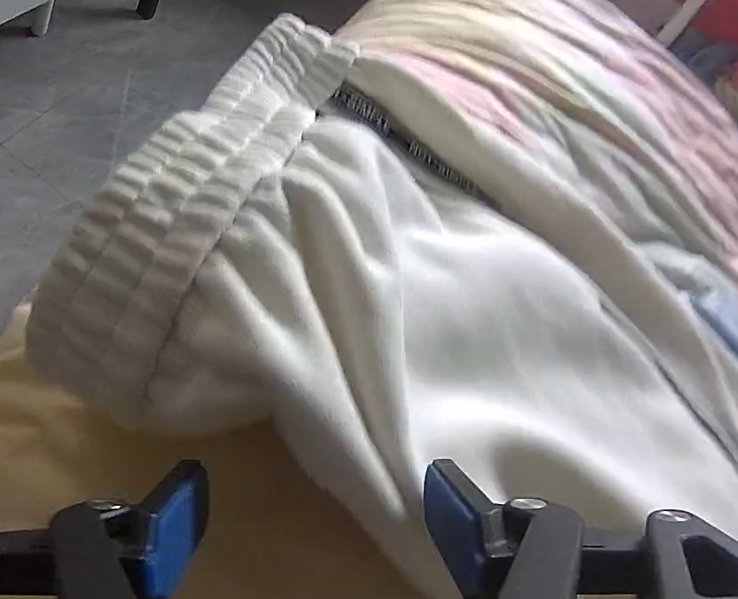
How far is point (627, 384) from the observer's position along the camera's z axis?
27.8cm

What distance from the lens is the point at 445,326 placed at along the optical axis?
23.0cm

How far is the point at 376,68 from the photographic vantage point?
0.31 m

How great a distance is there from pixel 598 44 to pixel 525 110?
8.48 inches

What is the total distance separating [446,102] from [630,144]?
10.94 inches

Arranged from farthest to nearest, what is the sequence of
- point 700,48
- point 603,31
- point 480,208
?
1. point 700,48
2. point 603,31
3. point 480,208

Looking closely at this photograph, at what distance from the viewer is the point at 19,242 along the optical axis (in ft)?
2.95

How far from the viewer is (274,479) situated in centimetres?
22.8

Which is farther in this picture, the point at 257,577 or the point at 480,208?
the point at 480,208

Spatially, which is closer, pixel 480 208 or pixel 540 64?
pixel 480 208

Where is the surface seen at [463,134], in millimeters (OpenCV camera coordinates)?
(48, -84, 326)

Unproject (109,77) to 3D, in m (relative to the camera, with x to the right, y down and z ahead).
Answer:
(-0.495, -0.435, 1.159)

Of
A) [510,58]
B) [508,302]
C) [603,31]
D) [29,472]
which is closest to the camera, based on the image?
[29,472]

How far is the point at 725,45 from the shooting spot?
4.501ft

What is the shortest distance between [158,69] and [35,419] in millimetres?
1179

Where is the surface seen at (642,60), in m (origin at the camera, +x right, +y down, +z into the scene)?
(0.305, -0.262, 0.651)

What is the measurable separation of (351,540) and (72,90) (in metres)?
1.14

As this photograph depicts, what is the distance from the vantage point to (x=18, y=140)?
0.99m

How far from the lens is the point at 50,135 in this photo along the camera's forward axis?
40.37 inches

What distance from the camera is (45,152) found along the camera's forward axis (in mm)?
1002

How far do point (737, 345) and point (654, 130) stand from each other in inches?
8.68

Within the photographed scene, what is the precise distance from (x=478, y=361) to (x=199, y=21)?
1.38 m
